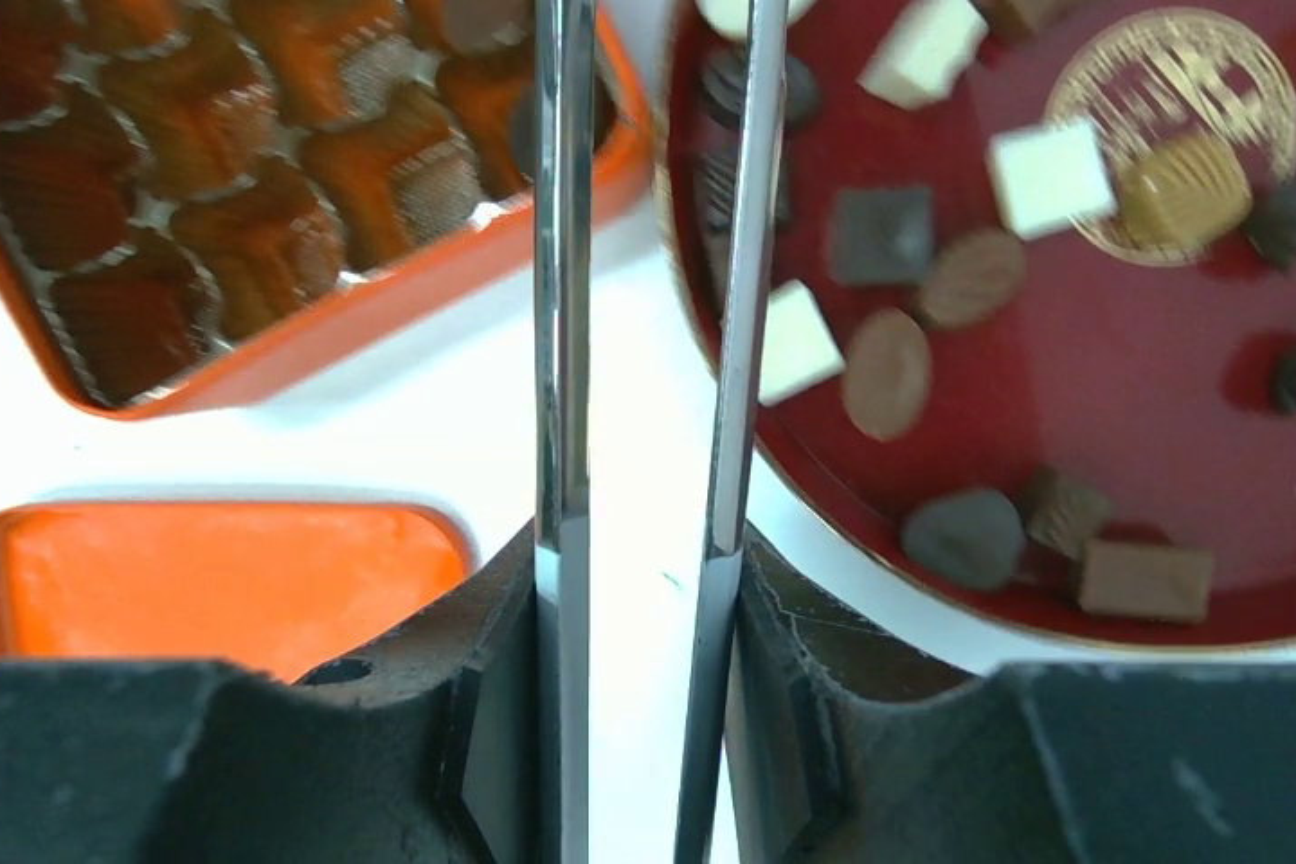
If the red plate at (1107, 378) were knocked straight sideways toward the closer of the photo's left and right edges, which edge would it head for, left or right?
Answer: right
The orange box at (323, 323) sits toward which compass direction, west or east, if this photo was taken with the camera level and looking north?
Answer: west
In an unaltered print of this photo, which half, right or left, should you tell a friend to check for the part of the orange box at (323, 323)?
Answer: left
